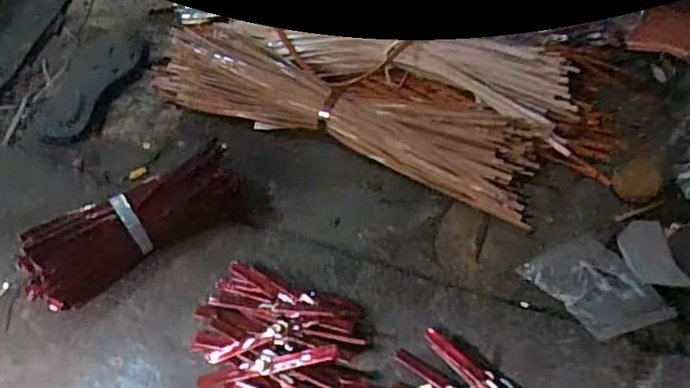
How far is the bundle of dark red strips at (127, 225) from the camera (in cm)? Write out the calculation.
Opposite edges: (24, 283), (240, 178)
True span ≈ 26.8 cm
Apparent span = √((240 - 24)² + (283 - 178)²) = 240 px
Focal length ≈ 630 px
Depth = focal length · true span / apparent span = 630 · 26.8 / 240 = 70.3 cm
